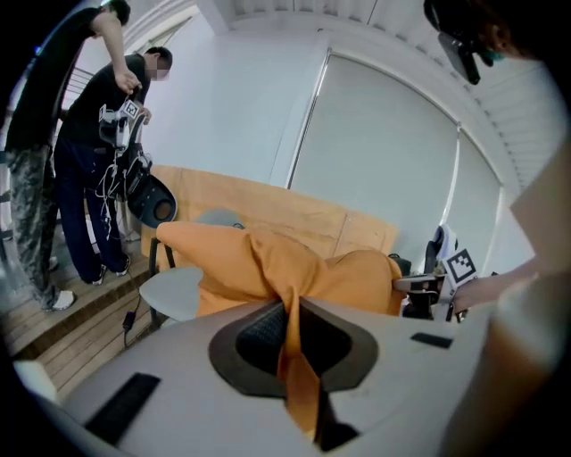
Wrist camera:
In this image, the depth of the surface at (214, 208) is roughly 84 centimetres.
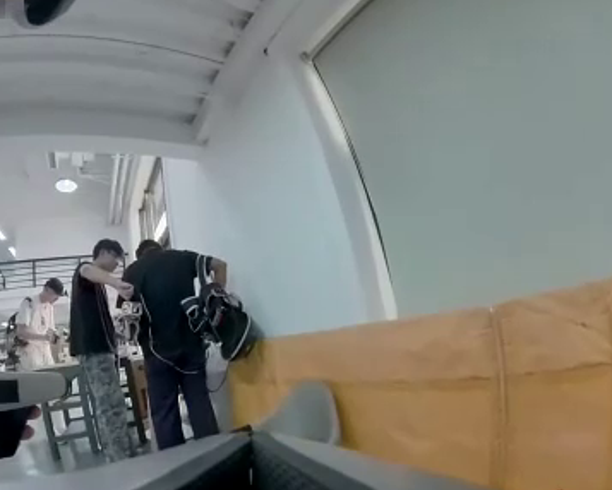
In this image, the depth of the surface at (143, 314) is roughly 128 centimetres.
